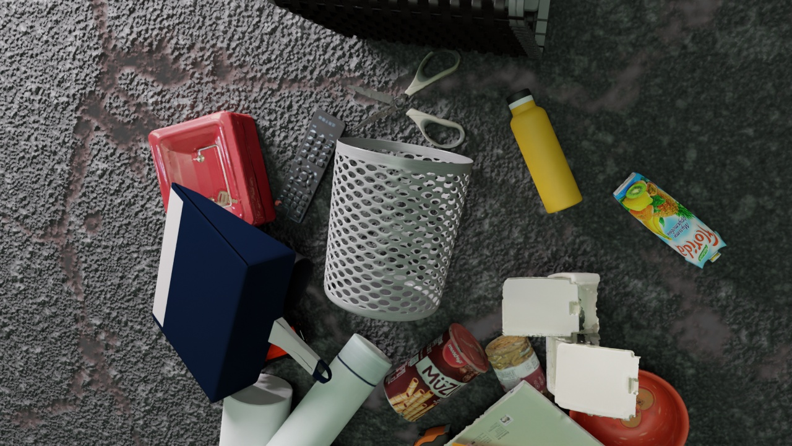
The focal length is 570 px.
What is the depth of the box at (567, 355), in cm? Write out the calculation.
Edge pixels: (537, 277), (606, 417)
Real span ~ 16.5 cm
Span in pixels = sqrt((606 - 537)**2 + (417 - 277)**2) = 156 px
Distance = focal length * real span / span in pixels = 570 * 16.5 / 156 = 60.3 cm
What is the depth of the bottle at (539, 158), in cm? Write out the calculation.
Edge pixels: (517, 92), (566, 209)
Real span ~ 14.7 cm
Span in pixels = sqrt((566 - 517)**2 + (209 - 92)**2) = 127 px
Distance = focal length * real span / span in pixels = 570 * 14.7 / 127 = 66.0 cm
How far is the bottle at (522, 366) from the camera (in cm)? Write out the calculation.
Edge pixels: (520, 336), (552, 400)
Real span ~ 8.7 cm
Span in pixels = sqrt((552 - 520)**2 + (400 - 336)**2) = 72 px
Distance = focal length * real span / span in pixels = 570 * 8.7 / 72 = 68.9 cm
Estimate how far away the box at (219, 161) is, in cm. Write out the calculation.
Edge pixels: (228, 111), (255, 226)
Real span ~ 15.7 cm
Span in pixels = sqrt((255 - 228)**2 + (226 - 111)**2) = 118 px
Distance = focal length * real span / span in pixels = 570 * 15.7 / 118 = 75.8 cm
